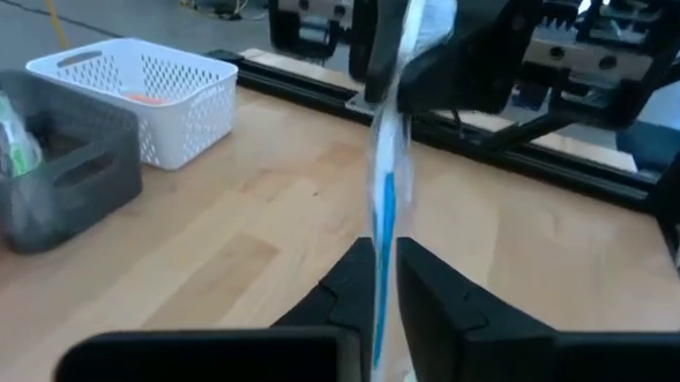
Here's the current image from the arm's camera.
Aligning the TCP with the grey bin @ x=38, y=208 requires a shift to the left.
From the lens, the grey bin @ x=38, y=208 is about 29.1 cm away.
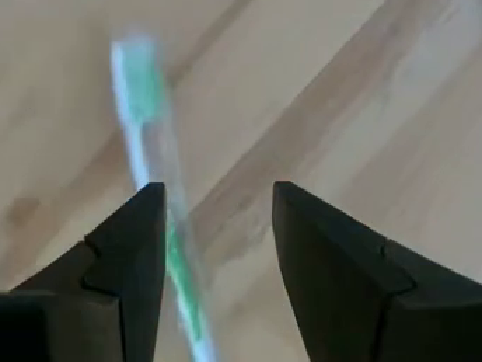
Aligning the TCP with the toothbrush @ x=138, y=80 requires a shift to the left.
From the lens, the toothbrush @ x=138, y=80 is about 17.8 cm away.
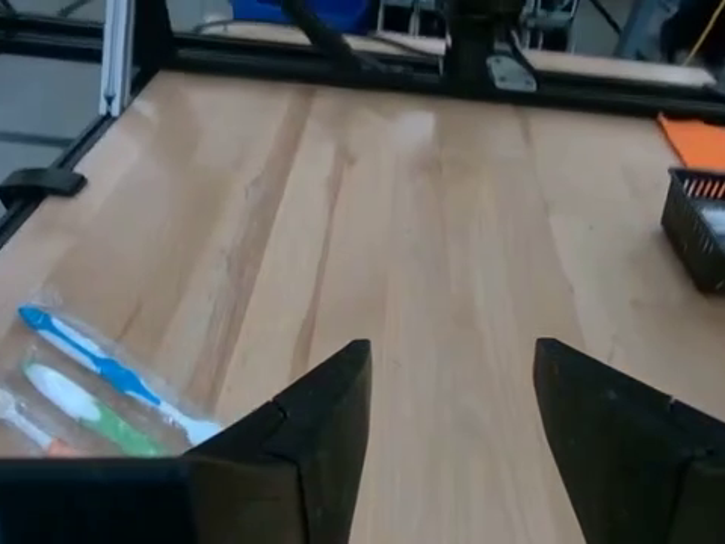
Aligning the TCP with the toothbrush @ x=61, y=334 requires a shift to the left.
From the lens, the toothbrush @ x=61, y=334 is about 29.9 cm away.
